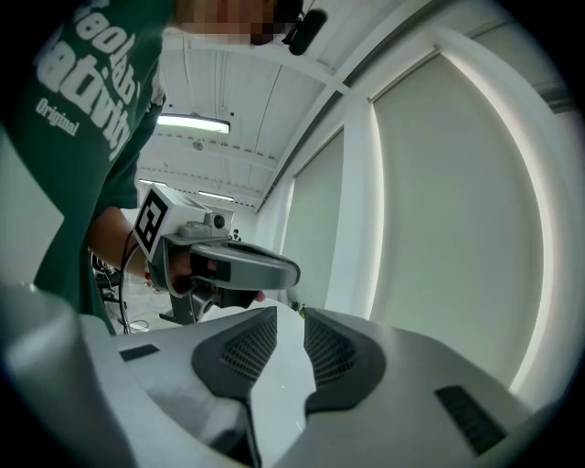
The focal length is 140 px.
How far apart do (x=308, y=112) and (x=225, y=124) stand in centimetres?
99.6

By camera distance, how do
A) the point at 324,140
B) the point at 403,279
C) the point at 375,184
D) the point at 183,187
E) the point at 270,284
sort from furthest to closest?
the point at 183,187 → the point at 324,140 → the point at 375,184 → the point at 403,279 → the point at 270,284

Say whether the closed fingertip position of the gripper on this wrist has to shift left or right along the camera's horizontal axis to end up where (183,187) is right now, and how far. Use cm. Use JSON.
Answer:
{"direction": "left", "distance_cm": 342.9}

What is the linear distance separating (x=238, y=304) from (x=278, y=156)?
105.59 inches

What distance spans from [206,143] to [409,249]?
311.1 centimetres

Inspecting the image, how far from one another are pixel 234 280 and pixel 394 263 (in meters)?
0.756

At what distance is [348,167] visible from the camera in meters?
0.850

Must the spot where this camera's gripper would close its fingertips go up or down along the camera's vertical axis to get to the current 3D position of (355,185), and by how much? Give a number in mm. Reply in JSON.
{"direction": "up", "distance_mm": 374}

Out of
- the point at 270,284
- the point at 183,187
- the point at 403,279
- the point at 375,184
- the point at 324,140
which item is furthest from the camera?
the point at 183,187

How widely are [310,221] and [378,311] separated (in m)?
1.129

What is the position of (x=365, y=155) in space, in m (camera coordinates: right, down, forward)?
(0.454, -0.511, 0.732)

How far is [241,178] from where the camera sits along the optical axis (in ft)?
10.725

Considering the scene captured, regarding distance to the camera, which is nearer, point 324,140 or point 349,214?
point 349,214

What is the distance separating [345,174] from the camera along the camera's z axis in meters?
0.869

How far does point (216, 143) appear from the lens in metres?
2.044

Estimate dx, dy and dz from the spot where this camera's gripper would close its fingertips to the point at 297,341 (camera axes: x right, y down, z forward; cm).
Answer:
(3.9, 59.9, 64.2)

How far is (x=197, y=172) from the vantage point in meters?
3.016

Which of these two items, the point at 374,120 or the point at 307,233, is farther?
the point at 307,233

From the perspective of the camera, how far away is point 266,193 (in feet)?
11.584

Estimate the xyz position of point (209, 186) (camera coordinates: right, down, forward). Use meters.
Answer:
(-2.361, -1.476, 3.476)

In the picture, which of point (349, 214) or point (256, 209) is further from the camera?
point (256, 209)

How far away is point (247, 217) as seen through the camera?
4.435m

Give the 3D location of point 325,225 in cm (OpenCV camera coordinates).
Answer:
(31.2, -11.4, 126.6)

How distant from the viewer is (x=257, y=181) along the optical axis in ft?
10.924

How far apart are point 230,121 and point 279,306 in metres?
2.444

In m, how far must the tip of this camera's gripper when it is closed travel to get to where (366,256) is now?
0.689

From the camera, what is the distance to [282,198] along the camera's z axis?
2.287 metres
